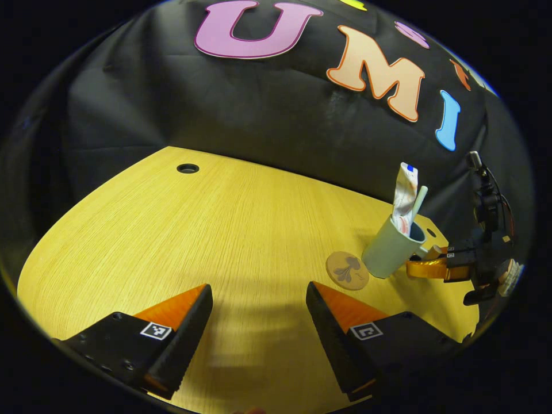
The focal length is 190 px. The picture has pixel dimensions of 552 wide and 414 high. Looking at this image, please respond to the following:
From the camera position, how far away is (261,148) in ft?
1.649

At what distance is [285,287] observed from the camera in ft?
0.696

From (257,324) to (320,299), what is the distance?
0.092 meters

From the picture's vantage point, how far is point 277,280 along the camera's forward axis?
21.9cm

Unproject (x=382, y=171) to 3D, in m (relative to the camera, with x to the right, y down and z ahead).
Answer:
(0.357, -0.137, 0.533)

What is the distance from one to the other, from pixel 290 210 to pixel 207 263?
0.212 meters

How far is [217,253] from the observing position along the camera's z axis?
22.6cm

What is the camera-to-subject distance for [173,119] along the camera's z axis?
42.0 cm

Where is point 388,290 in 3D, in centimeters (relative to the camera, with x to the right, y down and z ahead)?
(20.0, 16.1, 24.6)

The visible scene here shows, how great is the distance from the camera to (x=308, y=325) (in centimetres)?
17.0

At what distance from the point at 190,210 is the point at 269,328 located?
9.16 inches

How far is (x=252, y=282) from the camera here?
0.205 metres

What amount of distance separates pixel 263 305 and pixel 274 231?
14.5 cm

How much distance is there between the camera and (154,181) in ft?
1.023

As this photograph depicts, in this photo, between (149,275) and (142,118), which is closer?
(149,275)

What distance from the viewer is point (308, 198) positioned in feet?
1.453

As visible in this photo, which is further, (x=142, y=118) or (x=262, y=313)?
(x=142, y=118)

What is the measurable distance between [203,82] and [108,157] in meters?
0.399

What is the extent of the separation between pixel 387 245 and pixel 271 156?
405 millimetres

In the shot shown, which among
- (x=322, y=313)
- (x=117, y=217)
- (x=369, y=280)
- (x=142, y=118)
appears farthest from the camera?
(x=142, y=118)

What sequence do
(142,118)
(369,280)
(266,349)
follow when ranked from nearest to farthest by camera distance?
(266,349) < (369,280) < (142,118)

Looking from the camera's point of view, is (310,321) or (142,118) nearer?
(310,321)

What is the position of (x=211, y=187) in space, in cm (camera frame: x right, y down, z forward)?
(-13.1, -4.7, 35.8)
